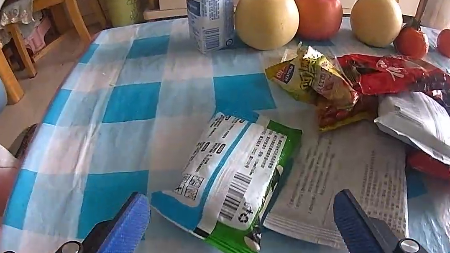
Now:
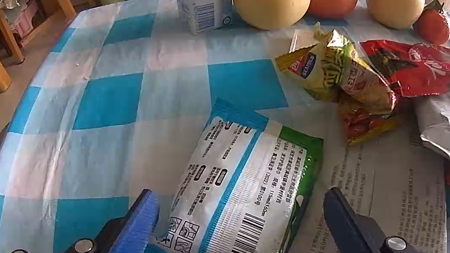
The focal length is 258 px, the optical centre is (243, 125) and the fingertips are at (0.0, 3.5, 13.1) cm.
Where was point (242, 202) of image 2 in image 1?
[235, 165]
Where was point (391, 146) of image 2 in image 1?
[357, 134]
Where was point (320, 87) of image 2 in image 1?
[298, 89]
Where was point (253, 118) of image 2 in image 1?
[246, 114]
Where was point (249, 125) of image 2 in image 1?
[243, 118]
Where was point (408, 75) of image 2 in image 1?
[370, 78]
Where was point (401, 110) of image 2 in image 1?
[367, 107]
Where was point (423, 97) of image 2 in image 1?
[383, 94]
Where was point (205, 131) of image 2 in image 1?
[210, 122]
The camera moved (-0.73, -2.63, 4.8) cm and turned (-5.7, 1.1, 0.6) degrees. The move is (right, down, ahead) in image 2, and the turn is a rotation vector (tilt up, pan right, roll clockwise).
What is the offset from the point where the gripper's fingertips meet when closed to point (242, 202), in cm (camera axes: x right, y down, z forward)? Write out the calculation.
In image 1: (235, 165)
Lens distortion: small
Corrected for the turn = (235, 165) rotated by (5.7, -1.1, -0.6) degrees = (230, 139)
Disparity in y = 139 - 202 = -63 px
Pixels from centre = 139 - 125 = 14 px
Depth = (focal length * move down - pixels from centre * move ahead) / disparity = (258 * (-2.63) - 14 * 4.8) / (-63) = (-678.54 - 67.2) / (-63) = -745.74 / (-63) = 11.8 cm
Right of the camera ≈ 0.0 cm
Down from the camera ≈ 3.7 cm
From the fingertips = (right, down, depth) - fingertips = (0.0, 3.7, 11.8) - (0.0, 3.5, 13.1) = (0.0, 0.2, -1.3) cm
Would closing now pinch that exact spot? yes
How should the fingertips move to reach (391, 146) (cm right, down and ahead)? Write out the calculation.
In image 1: (357, 134)
Lens distortion: too large to triangulate
Depth by eye ≈ 14.3 cm
Right of the camera ≈ 9.3 cm
Down from the camera ≈ 1.3 cm
From the fingertips = (right, down, depth) - fingertips = (9.3, 1.3, 14.3) - (0.0, 3.5, 13.1) = (9.3, -2.2, 1.2) cm
Would closing now pinch that exact spot? no
